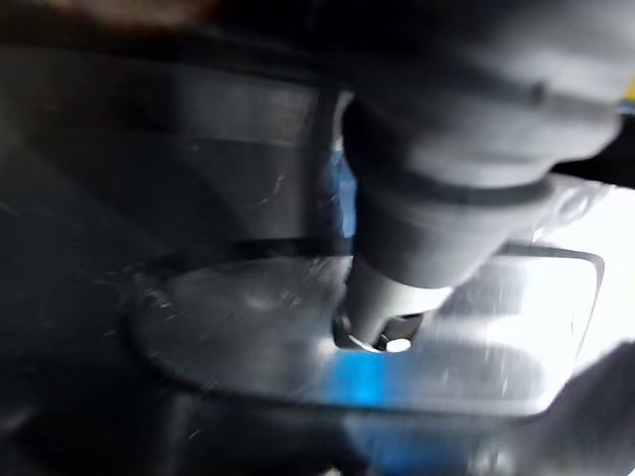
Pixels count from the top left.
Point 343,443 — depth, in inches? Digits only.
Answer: 7.1
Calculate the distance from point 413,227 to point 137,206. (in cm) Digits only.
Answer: 11.3
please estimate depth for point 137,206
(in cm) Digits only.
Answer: 12.3
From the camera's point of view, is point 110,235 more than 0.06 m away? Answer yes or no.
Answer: yes
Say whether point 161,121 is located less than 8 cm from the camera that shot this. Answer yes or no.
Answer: no
